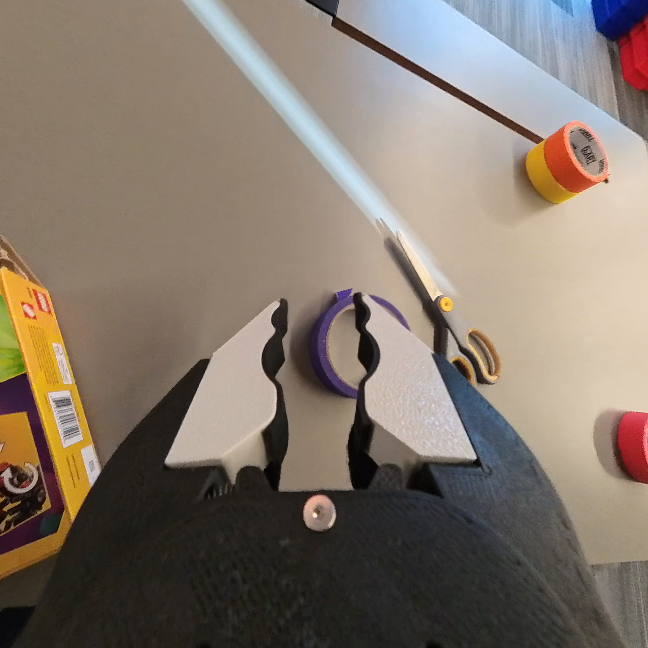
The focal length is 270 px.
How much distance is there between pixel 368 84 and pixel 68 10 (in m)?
0.293

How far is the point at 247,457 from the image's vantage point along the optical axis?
0.220 feet

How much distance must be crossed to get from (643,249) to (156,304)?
774mm

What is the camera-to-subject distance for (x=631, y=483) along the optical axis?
36.5cm

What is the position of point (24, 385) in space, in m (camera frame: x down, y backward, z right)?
(0.033, -0.147, -0.162)

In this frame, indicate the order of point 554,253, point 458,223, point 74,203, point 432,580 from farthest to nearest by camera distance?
point 554,253 > point 458,223 > point 74,203 > point 432,580

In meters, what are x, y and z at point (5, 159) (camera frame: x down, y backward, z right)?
(-0.120, -0.199, -0.232)

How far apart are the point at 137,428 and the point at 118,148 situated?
0.263m

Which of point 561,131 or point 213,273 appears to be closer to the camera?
point 213,273

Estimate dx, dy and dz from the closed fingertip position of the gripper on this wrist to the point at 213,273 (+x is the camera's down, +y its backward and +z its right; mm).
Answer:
(-31, -81, -94)

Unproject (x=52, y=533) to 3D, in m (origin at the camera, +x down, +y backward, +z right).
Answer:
(0.108, -0.140, -0.139)

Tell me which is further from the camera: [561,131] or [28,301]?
[561,131]

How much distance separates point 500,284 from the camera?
352mm

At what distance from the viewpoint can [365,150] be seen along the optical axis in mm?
317

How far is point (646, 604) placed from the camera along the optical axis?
1.365 meters

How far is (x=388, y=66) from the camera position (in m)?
0.354

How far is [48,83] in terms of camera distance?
0.217 m

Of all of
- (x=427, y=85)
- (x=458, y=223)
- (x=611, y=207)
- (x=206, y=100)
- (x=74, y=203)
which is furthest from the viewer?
(x=611, y=207)

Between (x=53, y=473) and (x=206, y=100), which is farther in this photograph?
(x=206, y=100)

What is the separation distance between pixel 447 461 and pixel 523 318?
0.376 meters

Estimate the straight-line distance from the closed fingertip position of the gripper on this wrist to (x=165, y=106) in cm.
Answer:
25.0

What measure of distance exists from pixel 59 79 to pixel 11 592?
1.192 ft

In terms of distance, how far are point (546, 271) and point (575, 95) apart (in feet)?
1.311

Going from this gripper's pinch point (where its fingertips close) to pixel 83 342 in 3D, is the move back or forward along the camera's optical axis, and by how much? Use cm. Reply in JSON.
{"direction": "forward", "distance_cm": 4.2}

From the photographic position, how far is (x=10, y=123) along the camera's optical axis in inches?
8.00

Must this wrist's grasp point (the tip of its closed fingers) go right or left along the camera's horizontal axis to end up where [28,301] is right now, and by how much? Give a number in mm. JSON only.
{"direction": "left", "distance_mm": 179}

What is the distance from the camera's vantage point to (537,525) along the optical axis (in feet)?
0.170
